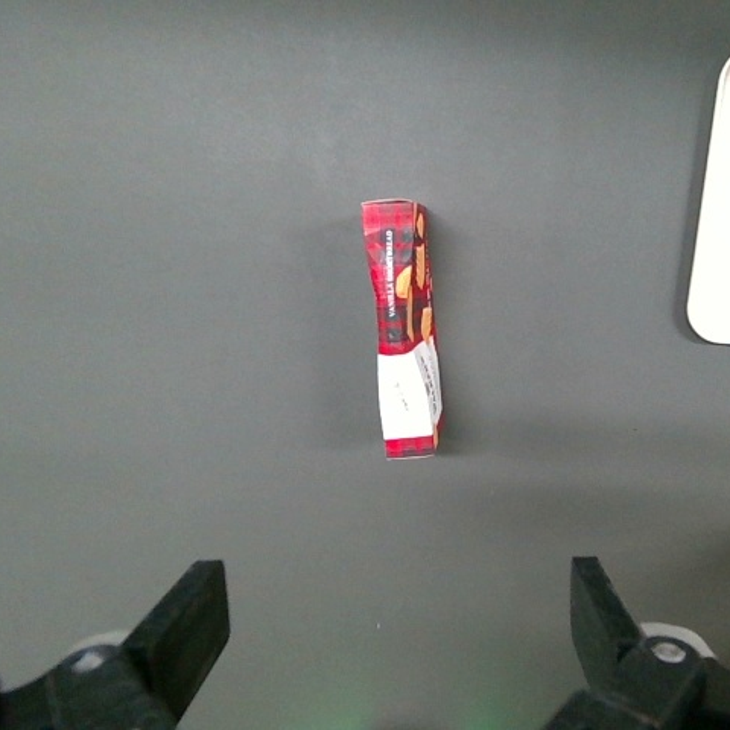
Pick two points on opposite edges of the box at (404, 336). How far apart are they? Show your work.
True size: about 20.9 cm
Opposite edges: (393, 200), (415, 456)
Size in the image = sqrt((415 - 393)^2 + (456 - 200)^2) = 257 px
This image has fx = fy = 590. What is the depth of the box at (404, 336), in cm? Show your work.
Depth = focal length * true size / size in the image = 590 * 20.9 / 257 = 48.0 cm
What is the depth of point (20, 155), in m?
0.555
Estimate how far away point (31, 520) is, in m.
0.629
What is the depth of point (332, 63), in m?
0.532
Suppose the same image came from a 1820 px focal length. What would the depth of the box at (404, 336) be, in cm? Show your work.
Depth = focal length * true size / size in the image = 1820 * 20.9 / 257 = 148.0 cm
